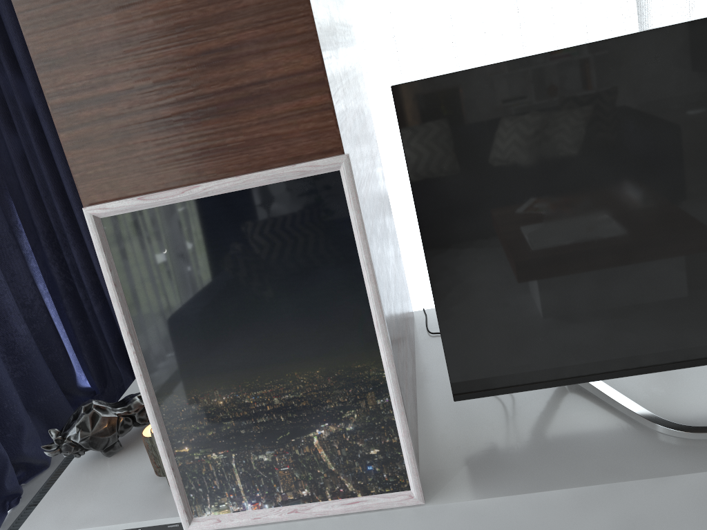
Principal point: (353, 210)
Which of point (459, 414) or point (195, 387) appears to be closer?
point (195, 387)

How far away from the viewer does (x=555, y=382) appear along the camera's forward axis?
1.31 meters

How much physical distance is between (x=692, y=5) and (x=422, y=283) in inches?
59.5

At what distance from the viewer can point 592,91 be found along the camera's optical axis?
3.75ft

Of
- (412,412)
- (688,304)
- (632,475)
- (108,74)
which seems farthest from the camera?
(412,412)

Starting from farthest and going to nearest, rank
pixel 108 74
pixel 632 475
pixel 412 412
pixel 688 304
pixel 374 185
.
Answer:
pixel 374 185
pixel 412 412
pixel 688 304
pixel 632 475
pixel 108 74

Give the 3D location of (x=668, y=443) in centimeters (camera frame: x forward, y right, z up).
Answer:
(120, 62, -46)

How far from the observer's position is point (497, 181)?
120cm

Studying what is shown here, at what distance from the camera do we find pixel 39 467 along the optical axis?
2.51 metres

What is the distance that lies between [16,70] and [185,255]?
6.17 ft

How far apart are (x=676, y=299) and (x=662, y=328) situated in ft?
0.23

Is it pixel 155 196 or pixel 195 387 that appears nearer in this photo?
pixel 155 196

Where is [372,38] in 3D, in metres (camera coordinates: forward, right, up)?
(2.48, 0.08, 0.70)

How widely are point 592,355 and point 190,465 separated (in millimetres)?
863

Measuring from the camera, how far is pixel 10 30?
2419 millimetres

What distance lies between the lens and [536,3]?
7.89 ft

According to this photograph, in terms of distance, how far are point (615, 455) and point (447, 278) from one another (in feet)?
1.56

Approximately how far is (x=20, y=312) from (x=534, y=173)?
225cm

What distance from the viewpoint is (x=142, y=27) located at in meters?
1.03

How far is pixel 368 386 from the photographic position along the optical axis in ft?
3.78

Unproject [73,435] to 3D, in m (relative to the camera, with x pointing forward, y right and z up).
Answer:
(1.53, -0.70, -0.57)

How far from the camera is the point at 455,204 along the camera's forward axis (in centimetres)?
122

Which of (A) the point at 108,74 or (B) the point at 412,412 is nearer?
(A) the point at 108,74
